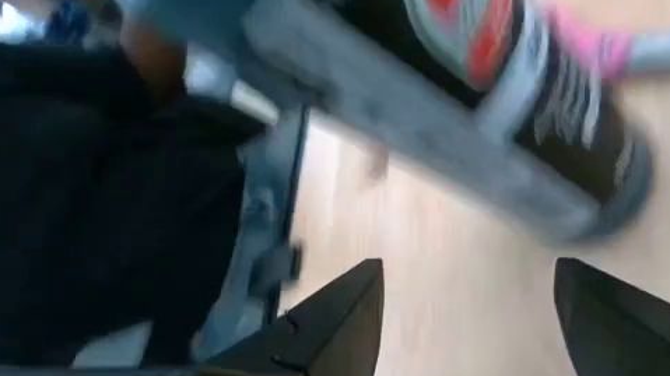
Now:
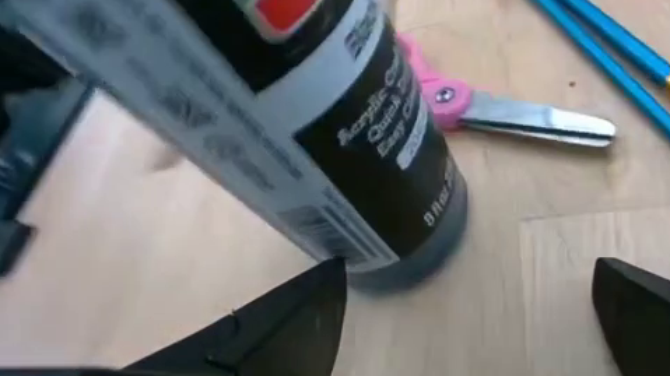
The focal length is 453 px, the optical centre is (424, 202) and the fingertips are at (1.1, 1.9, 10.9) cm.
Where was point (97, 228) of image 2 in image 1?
[341, 238]
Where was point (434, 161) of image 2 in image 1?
[613, 130]
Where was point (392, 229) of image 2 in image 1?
[588, 192]
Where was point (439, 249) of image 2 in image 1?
[631, 197]
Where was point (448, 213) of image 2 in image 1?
[633, 165]
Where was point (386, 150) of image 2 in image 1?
[571, 133]
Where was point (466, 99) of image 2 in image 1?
[625, 47]
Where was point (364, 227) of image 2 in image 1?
[561, 193]
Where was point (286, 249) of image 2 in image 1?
[491, 226]
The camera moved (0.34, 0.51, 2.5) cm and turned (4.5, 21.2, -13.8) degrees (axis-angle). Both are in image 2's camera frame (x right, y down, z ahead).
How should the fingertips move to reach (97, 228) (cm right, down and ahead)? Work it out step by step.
Match in image 1: (341, 238)
Lens distortion: small, but the shift is too small to rely on once the turn is undone
Depth ≈ 20.8 cm
Right of the camera ≈ -15.2 cm
Down from the camera ≈ 1.2 cm
From the fingertips = (right, down, depth) - fingertips = (-15.2, 1.2, 20.8) - (1.1, 1.9, 10.9) = (-16.3, -0.7, 9.9) cm
Would closing now pinch that exact spot? no
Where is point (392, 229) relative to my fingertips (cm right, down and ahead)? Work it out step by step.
Match in image 1: (588, 192)
Lens distortion: small, but the shift is too small to rely on once the turn is undone
Depth ≈ 11.1 cm
Right of the camera = (x - centre x) * depth / focal length = (392 - 424) * 11.1 / 453 = -0.8 cm
Down from the camera = (y - centre y) * depth / focal length = (229 - 202) * 11.1 / 453 = 0.7 cm
From the fingertips = (right, down, depth) - fingertips = (-0.8, 0.7, 11.1) - (1.1, 1.9, 10.9) = (-1.9, -1.2, 0.2) cm
Would closing now pinch that exact spot? maybe
